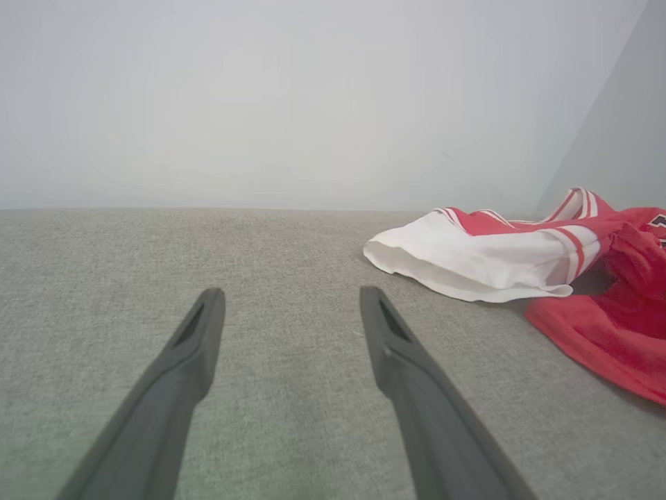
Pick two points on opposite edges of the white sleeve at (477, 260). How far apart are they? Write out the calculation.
Real size: about 13.4 cm
Endpoints: (368, 240), (565, 277)
Apparent size = sqrt((565 - 368)^2 + (277 - 240)^2) = 200 px
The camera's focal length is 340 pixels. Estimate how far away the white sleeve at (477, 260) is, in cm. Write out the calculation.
Distance from the camera = focal length * real size / apparent size = 340 * 13.4 / 200 = 22.8 cm
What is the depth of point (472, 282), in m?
0.219
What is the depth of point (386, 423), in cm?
14.6
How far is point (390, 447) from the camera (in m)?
0.138
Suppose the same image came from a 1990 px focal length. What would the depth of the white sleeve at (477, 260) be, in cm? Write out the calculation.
Distance from the camera = focal length * real size / apparent size = 1990 * 13.4 / 200 = 133.3 cm
